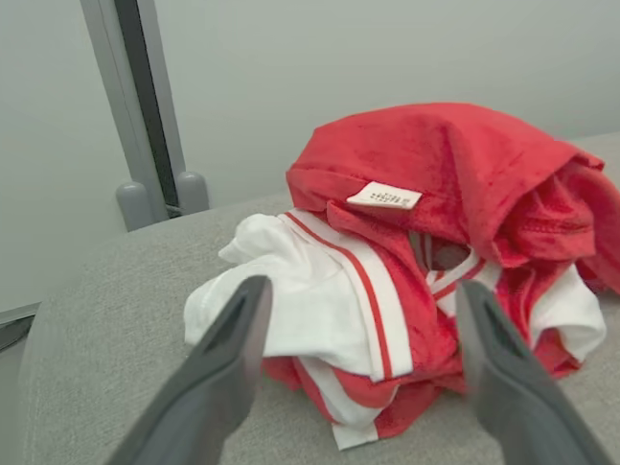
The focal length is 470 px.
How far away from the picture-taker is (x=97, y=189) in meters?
0.657

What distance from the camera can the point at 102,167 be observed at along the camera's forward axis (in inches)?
25.30

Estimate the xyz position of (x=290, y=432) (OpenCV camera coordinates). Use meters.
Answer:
(-0.010, 0.099, 0.226)

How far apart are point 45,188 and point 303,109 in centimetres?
35.0

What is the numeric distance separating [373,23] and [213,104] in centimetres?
24.2

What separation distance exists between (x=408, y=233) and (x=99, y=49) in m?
0.495

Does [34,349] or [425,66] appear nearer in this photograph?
[34,349]

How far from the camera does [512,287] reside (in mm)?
192

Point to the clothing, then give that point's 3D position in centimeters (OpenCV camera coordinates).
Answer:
[427,252], at (5.4, 0.9, 21.1)

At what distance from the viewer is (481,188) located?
0.180m

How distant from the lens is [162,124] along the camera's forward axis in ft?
2.107

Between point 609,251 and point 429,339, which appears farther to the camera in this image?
point 609,251

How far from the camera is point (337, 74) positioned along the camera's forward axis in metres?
0.677

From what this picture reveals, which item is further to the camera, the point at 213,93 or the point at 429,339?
the point at 213,93

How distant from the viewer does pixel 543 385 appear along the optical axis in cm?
7.2

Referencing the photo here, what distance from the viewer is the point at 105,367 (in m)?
0.281

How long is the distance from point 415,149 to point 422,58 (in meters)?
0.552

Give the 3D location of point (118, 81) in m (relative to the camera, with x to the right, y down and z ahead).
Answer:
(-0.225, -0.178, 0.595)
